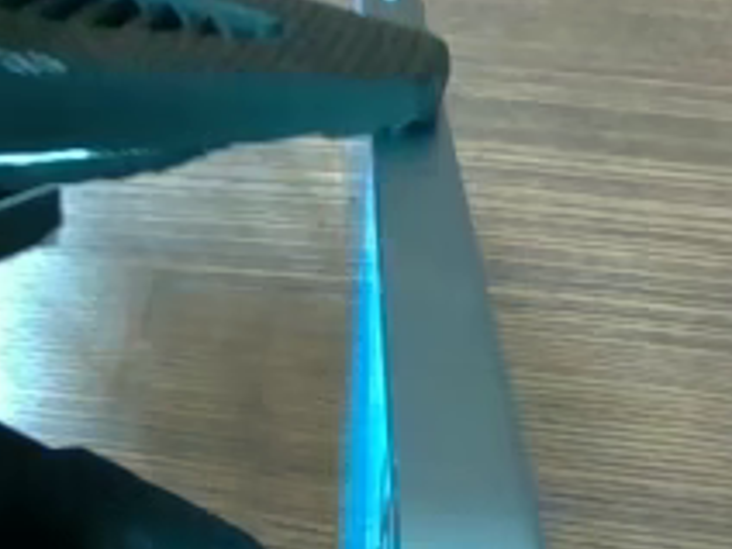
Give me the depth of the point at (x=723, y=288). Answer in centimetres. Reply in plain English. The point at (x=723, y=288) appears at a camera distance of 30.0 cm.
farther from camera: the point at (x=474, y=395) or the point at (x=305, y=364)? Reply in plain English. Of the point at (x=474, y=395) and the point at (x=305, y=364), the one sitting further away is the point at (x=305, y=364).
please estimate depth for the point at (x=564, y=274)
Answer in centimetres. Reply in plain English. The camera is separated from the point at (x=564, y=274) by 30.7 cm.
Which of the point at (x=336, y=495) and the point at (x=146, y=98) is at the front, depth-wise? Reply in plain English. Depth-wise, of the point at (x=336, y=495) and the point at (x=146, y=98), the nearer is the point at (x=146, y=98).
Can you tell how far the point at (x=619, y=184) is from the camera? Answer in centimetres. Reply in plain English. From where the picture was taken, the point at (x=619, y=184) is about 31.3 cm away.
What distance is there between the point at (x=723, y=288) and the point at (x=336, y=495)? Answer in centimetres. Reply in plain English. Measured in 3D, the distance from the point at (x=723, y=288) to the point at (x=336, y=495) is 11.8 cm.
